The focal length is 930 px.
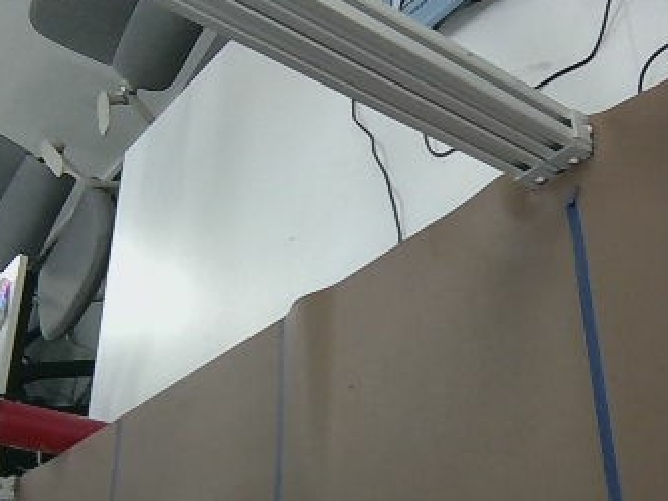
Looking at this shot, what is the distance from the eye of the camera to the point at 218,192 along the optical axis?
148.8 centimetres

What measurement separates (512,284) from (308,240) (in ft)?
1.72

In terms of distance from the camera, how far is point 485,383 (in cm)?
70.0

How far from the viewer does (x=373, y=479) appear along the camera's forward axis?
0.78 meters

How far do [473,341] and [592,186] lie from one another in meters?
0.15

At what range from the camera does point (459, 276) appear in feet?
2.50

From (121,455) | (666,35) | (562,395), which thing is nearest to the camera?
(562,395)

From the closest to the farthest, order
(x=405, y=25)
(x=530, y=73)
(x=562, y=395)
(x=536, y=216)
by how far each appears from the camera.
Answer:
(x=405, y=25), (x=562, y=395), (x=536, y=216), (x=530, y=73)

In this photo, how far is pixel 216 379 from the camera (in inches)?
42.06

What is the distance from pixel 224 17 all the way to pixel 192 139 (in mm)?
1110

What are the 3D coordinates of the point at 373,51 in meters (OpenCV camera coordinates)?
(0.025, -0.123, 0.578)

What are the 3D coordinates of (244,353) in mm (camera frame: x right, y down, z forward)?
(-98, 113, 1033)

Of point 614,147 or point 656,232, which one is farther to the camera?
point 614,147

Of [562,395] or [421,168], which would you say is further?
[421,168]

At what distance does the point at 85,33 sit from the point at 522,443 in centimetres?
222.2

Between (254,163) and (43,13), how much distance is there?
138.9cm

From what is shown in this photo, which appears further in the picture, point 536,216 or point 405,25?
point 536,216

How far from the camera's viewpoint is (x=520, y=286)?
69.8 centimetres

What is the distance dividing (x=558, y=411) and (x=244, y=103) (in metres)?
0.98

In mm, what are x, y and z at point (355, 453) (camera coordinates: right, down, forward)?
(19, 178, 810)

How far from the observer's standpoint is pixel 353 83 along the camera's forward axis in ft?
1.97

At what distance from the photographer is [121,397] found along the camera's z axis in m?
1.56

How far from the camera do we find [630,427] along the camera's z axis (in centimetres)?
57.7
